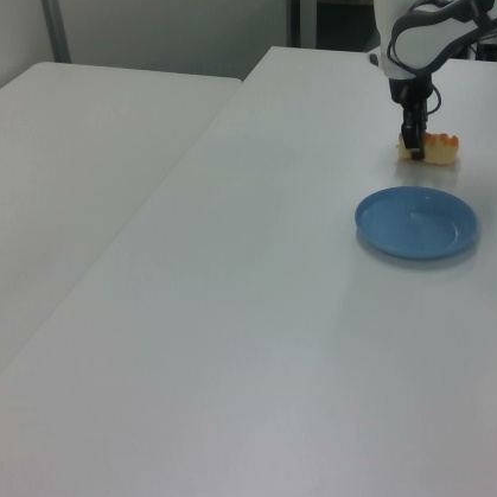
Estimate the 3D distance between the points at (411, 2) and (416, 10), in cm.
7.1
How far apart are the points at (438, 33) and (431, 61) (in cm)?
4.6
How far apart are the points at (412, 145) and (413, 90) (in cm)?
10.7
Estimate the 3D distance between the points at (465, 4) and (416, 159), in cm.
39.2
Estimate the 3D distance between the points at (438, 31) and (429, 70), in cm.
7.3
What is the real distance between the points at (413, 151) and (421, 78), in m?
0.148
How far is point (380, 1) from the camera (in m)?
1.211
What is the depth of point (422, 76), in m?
1.291
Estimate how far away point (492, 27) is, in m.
1.049
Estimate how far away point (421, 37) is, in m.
1.105
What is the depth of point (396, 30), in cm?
113.9
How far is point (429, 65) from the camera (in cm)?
113.1
